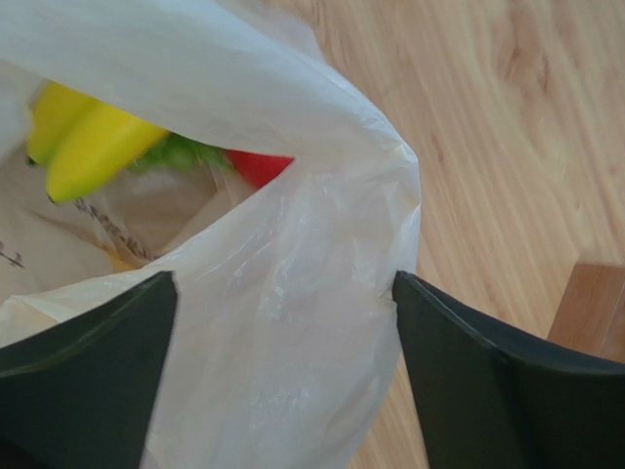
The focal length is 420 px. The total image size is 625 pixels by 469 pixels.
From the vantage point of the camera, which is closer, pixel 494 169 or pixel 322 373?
pixel 322 373

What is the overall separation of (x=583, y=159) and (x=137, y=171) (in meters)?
0.39

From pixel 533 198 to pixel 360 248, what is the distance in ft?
0.95

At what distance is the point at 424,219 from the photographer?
13.71 inches

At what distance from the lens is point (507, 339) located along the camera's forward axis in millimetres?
88

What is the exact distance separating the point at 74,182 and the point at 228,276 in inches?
4.73

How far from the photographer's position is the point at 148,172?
0.28m

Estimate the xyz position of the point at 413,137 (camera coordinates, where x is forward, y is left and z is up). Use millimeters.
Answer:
(346, -81, 79)

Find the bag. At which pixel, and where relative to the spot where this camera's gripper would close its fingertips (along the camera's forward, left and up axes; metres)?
[284,322], offset (0.007, 0.000, -0.016)

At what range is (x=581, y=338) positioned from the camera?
35.9 centimetres

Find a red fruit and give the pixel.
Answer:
(260, 166)

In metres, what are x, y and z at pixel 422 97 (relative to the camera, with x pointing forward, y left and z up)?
(0.349, -0.089, 0.112)

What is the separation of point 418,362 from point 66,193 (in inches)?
8.12

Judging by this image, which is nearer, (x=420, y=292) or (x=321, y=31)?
(x=420, y=292)

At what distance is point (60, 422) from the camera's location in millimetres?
72

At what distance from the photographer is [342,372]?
151 millimetres

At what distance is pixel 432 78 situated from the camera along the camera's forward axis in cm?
35.2

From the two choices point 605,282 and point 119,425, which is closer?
point 119,425

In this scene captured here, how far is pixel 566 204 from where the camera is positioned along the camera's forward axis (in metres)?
0.39
